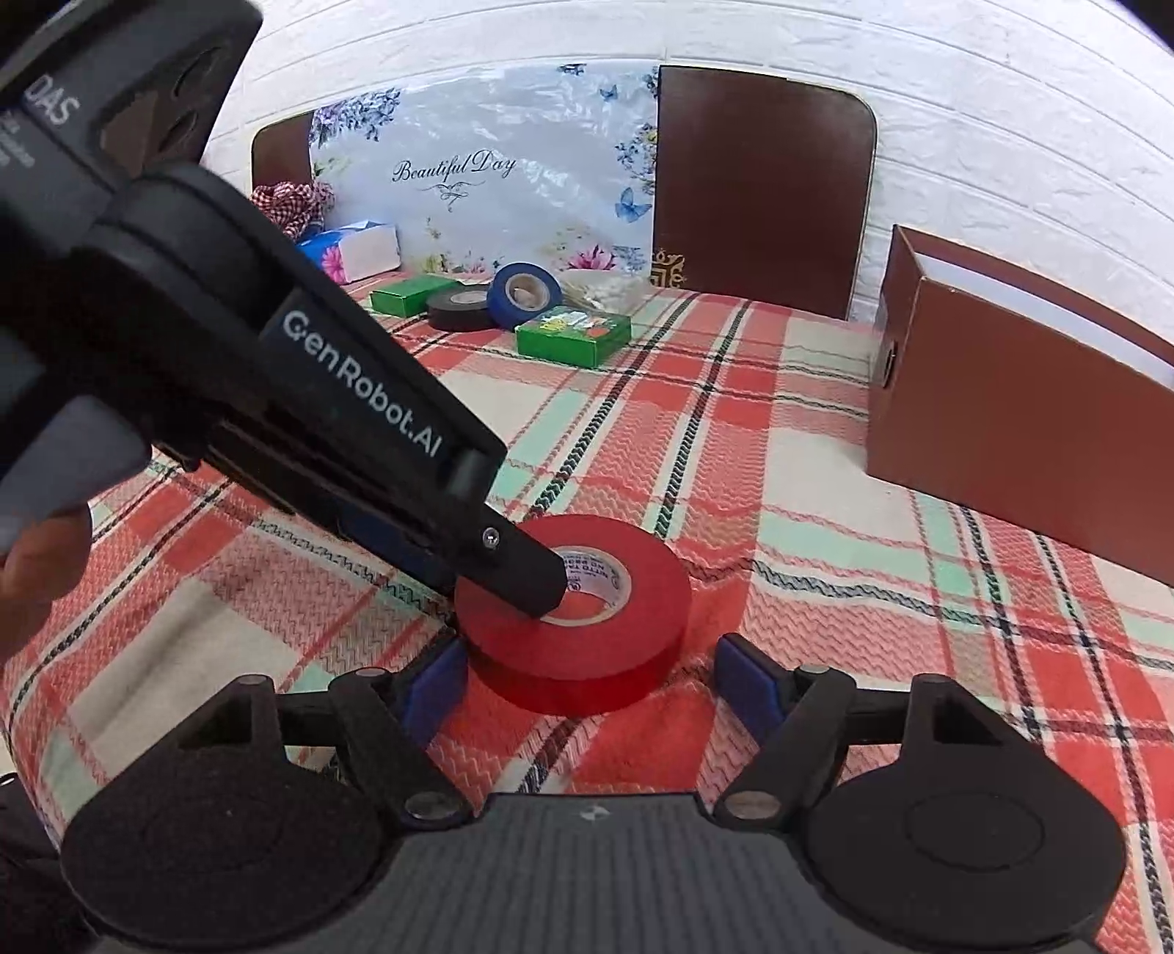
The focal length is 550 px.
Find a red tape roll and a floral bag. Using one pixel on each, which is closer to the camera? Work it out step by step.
Red tape roll: at (617, 624), depth ≈ 13.9 cm
Floral bag: at (485, 169), depth ≈ 51.2 cm
Comparison: 13.9 < 51.2
Answer: red tape roll
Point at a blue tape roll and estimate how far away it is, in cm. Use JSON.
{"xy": [525, 294], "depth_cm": 41.5}
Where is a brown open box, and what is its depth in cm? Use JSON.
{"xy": [1028, 441], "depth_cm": 20.0}
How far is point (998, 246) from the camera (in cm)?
39.3
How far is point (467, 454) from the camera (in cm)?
9.5
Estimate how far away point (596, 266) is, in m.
0.543
